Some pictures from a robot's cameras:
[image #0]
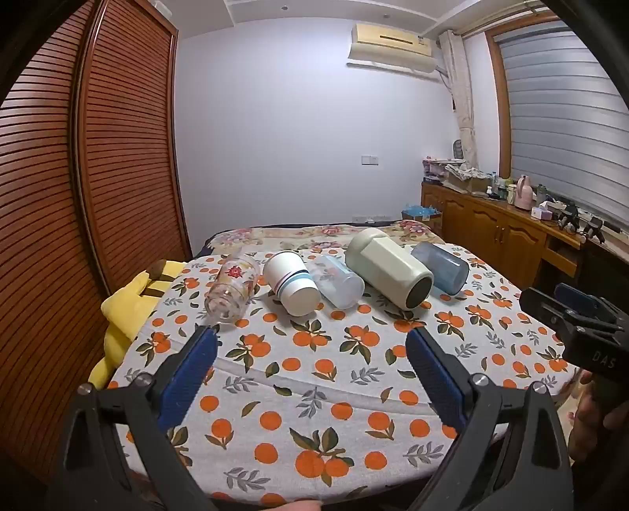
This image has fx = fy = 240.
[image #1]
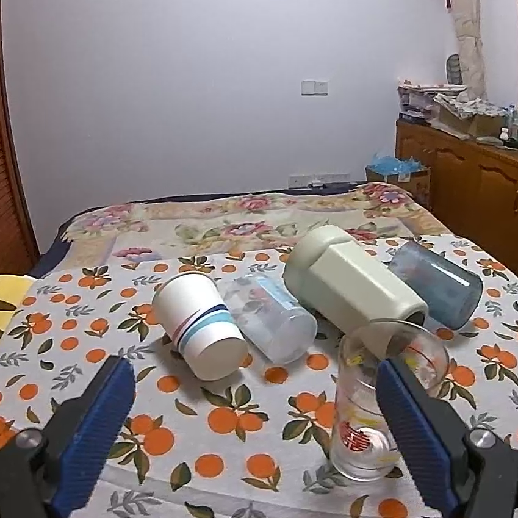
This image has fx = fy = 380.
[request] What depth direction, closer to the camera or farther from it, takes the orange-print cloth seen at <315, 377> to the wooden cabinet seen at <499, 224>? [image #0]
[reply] Farther
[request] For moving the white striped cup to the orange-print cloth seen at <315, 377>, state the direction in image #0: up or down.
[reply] Down
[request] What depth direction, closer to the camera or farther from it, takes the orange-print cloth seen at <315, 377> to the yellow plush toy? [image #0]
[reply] Farther
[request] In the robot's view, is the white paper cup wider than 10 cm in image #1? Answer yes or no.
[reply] No
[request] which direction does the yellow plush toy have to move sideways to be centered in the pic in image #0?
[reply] Right
